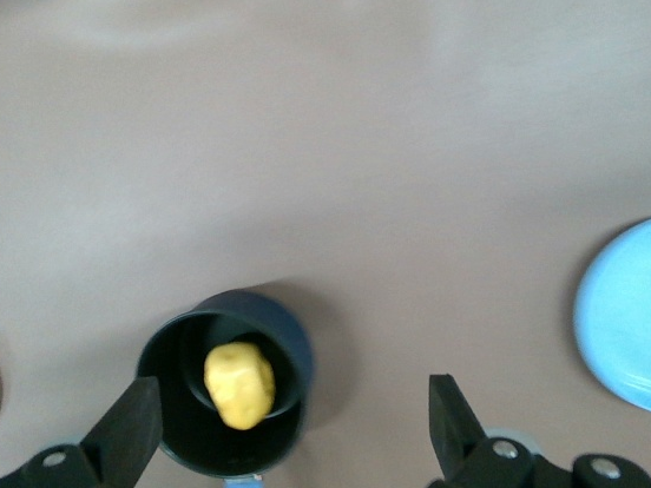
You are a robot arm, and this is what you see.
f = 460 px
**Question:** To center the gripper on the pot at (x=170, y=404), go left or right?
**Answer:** left

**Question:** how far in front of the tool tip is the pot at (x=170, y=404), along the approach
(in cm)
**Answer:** 29.8

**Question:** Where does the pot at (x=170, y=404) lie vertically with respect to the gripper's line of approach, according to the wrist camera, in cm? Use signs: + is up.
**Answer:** -17.5

